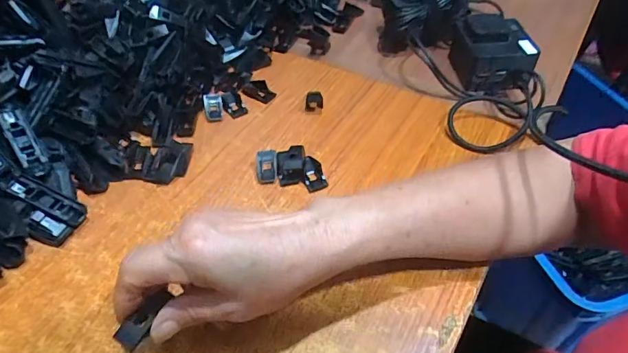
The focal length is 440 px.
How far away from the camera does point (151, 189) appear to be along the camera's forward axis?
409 mm

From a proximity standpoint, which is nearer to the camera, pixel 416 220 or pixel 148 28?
pixel 416 220

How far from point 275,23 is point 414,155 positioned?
0.902 ft

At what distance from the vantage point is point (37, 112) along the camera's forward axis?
1.399ft

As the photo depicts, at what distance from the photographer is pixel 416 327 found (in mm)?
311

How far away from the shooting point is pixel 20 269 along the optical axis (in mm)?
357

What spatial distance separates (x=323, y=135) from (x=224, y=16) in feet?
0.730

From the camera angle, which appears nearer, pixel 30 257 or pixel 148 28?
pixel 30 257

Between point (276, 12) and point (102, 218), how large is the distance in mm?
341

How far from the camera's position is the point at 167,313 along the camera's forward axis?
270 millimetres

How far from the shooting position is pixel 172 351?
0.304 metres

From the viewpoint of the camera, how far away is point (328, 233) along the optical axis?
0.271m

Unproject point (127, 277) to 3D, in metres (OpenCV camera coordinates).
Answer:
(-0.110, 0.060, 0.258)

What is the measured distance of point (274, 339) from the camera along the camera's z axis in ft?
1.018

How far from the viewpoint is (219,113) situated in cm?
47.4

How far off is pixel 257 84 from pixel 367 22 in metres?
0.193

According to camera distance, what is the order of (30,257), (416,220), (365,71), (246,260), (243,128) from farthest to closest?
(365,71) → (243,128) → (30,257) → (416,220) → (246,260)

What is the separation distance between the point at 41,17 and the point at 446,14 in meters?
0.464

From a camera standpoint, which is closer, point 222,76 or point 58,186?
point 58,186

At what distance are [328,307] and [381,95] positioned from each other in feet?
0.830

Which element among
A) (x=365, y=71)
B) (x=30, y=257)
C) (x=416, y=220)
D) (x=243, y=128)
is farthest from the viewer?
(x=365, y=71)

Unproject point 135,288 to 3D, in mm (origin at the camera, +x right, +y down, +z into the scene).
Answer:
(-108, 67, 262)

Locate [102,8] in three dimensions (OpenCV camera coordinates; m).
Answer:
(-0.266, -0.211, 0.547)
